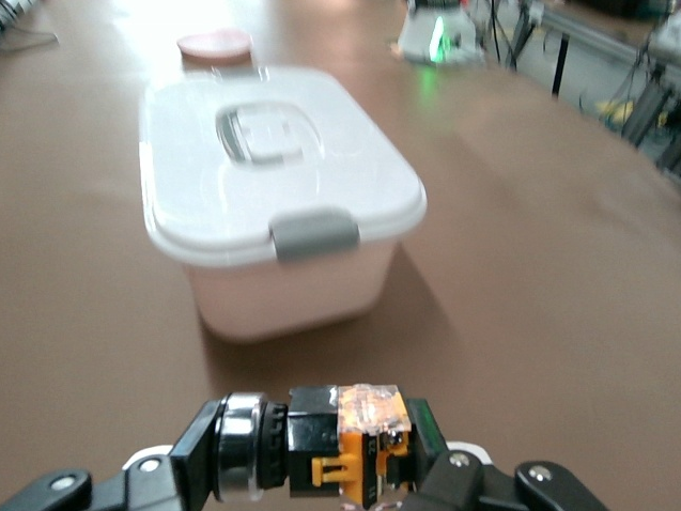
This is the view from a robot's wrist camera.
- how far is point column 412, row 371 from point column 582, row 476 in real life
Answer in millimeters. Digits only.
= 164
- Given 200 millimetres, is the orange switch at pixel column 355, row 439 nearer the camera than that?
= yes
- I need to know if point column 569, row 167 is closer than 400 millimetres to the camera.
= no
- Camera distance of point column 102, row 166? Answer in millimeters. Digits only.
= 627
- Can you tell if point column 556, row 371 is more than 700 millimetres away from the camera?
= no
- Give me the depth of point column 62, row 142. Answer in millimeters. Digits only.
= 667
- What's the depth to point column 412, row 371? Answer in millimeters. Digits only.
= 407
